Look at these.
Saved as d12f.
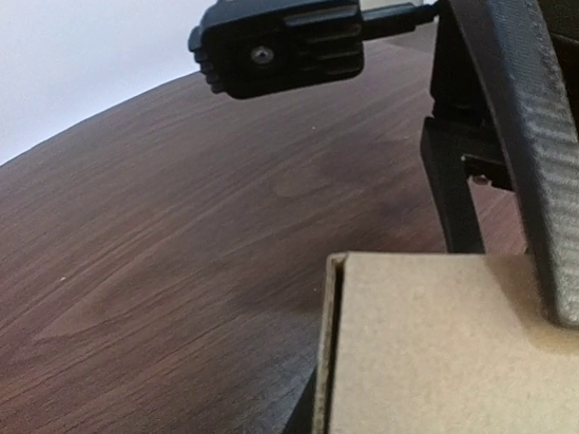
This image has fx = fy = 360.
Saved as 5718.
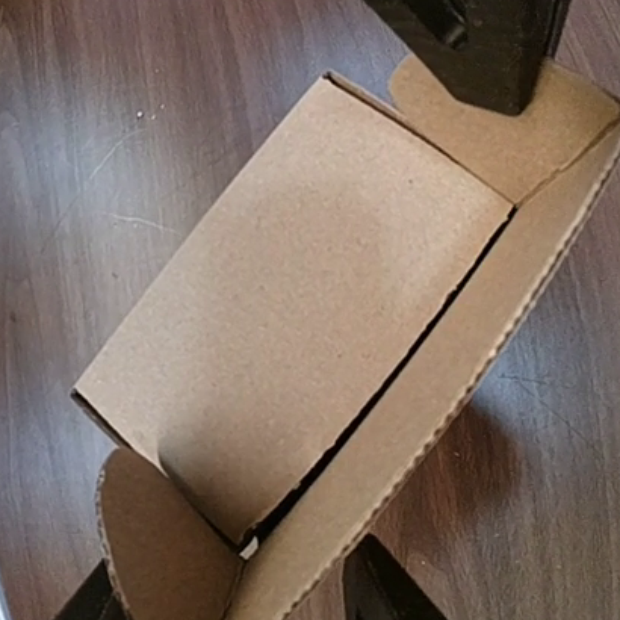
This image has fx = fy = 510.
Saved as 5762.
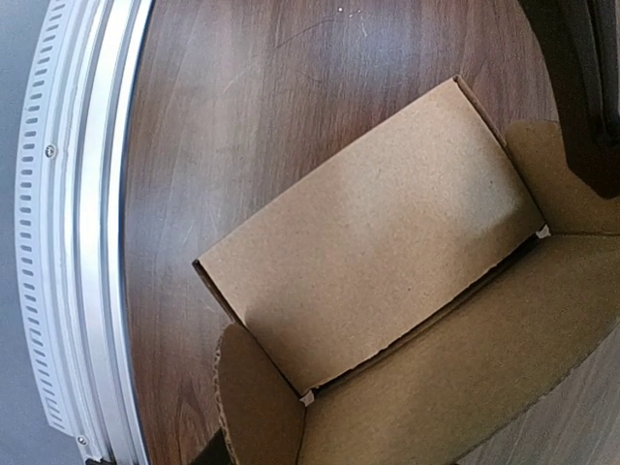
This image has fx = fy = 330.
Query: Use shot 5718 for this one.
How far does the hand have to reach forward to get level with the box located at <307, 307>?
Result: 52 mm
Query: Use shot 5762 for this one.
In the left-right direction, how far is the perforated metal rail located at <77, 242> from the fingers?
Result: 184 mm to the left
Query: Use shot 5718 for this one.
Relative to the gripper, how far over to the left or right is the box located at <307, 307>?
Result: 15 mm to the right
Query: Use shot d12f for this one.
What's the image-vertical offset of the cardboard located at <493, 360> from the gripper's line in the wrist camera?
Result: 39 mm up
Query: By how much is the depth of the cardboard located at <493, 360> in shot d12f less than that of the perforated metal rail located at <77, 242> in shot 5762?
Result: 155 mm
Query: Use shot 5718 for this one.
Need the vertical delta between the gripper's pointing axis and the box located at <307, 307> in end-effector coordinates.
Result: 31 mm up
